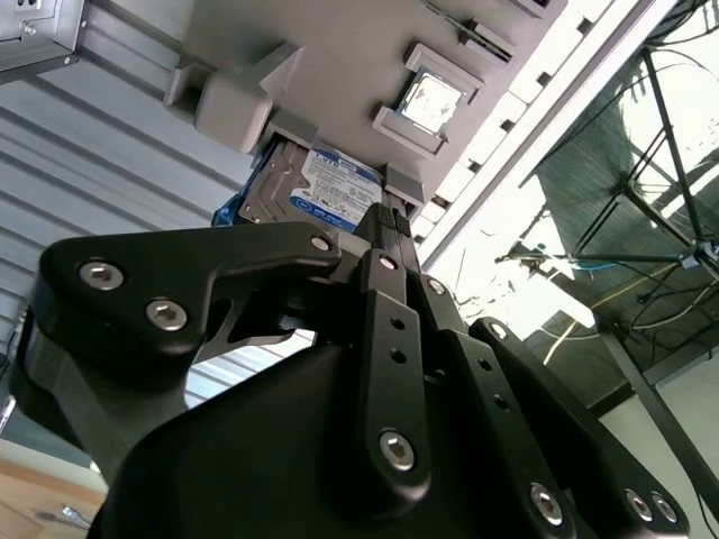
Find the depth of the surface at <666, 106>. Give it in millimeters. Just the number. 1111
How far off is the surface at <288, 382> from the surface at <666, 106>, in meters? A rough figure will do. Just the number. 1.37
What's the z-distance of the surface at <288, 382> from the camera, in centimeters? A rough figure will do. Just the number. 8
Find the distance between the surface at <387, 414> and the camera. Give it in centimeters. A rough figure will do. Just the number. 7
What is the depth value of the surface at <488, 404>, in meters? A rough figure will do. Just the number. 0.08
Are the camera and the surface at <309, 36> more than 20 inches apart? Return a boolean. False
